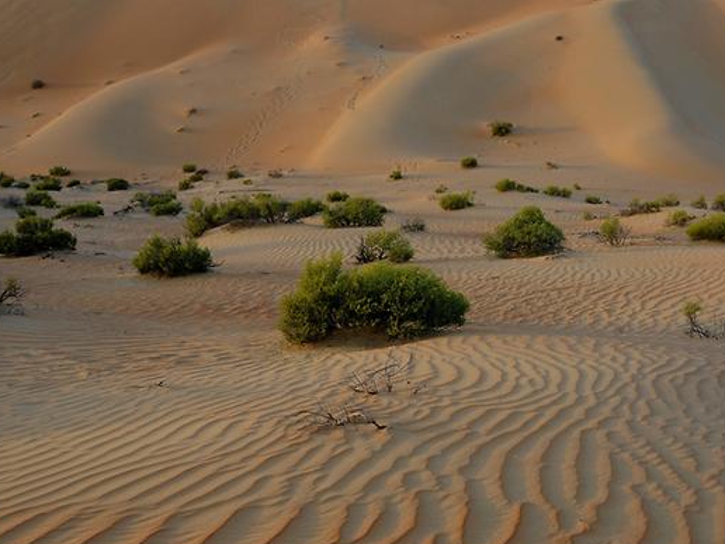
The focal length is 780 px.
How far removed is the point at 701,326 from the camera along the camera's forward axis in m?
8.45

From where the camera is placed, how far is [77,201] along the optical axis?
1069 inches

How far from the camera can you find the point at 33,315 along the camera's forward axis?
1009cm

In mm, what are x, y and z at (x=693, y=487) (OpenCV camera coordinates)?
(1758, 1145, 3936)

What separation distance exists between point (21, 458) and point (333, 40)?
49.5 meters

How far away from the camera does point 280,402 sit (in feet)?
18.4

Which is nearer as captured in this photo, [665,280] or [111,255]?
[665,280]

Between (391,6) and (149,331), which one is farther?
(391,6)

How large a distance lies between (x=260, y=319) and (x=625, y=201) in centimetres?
1824

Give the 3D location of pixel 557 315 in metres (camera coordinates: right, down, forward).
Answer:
(2.48, 0.56, 9.66)

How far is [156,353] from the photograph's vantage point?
828cm

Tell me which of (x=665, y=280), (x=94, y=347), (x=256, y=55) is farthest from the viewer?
(x=256, y=55)

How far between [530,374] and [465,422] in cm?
140

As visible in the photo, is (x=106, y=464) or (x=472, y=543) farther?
(x=106, y=464)

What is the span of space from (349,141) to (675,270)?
25.0 m

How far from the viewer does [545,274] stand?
39.1ft

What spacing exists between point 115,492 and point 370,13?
187ft

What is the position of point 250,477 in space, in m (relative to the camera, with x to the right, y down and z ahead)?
(-0.58, 1.09, 4.22)

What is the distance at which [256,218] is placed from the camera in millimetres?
19374

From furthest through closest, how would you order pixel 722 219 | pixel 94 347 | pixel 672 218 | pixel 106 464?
1. pixel 672 218
2. pixel 722 219
3. pixel 94 347
4. pixel 106 464

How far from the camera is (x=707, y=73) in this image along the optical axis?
37886 millimetres

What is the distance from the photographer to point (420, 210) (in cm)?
2175

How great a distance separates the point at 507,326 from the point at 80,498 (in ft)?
18.2
